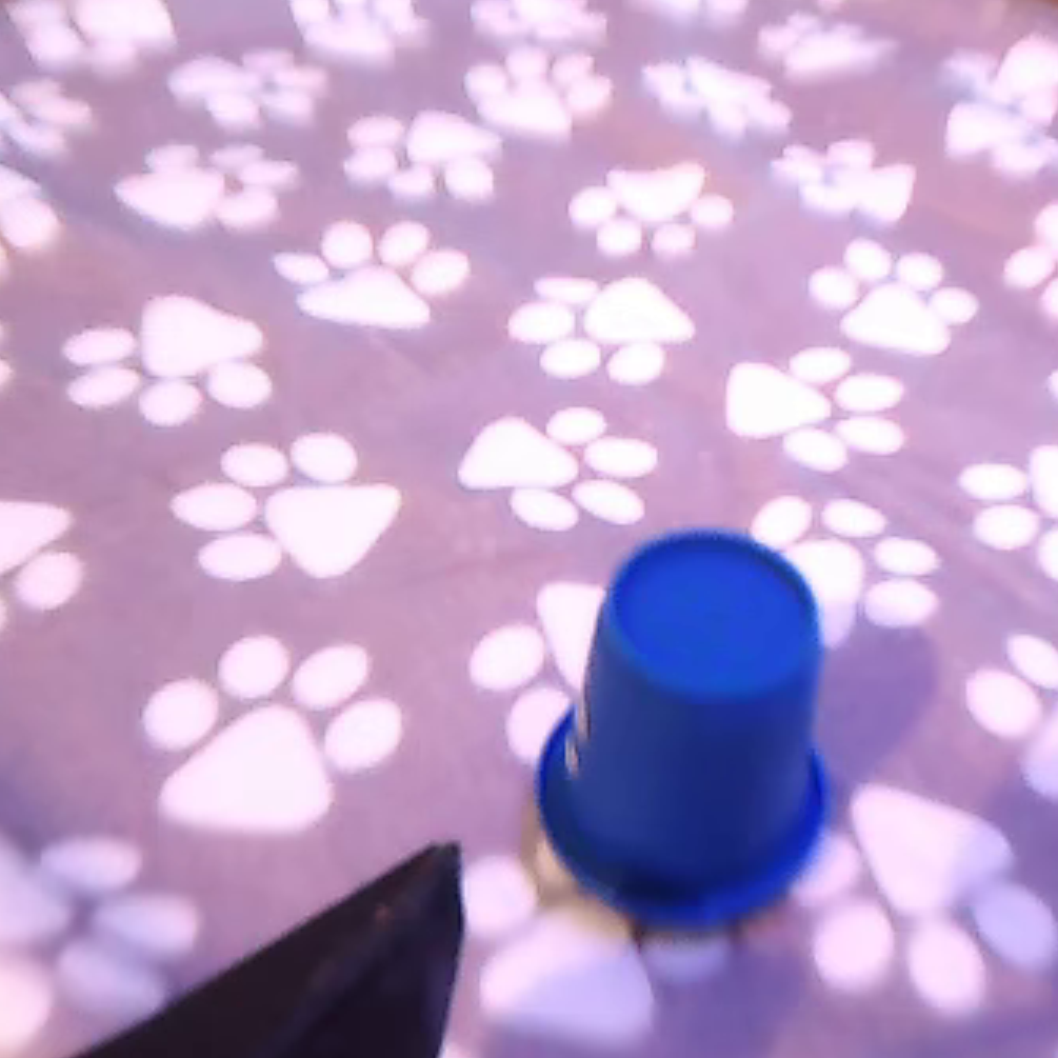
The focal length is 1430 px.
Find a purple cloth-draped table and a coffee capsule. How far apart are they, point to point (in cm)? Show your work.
Purple cloth-draped table: pixel (118, 238), depth ≈ 26.6 cm
Coffee capsule: pixel (680, 737), depth ≈ 15.3 cm
Gap in the image plane ≈ 13.3 cm
Depth gap = 26.6 - 15.3 = 11.3 cm
Total distance = √(gap in the image plane² + depth gap²) = √(13.3² + 11.3²) = 17.5 cm
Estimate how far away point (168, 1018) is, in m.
0.10
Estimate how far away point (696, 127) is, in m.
0.32
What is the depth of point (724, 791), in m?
0.16
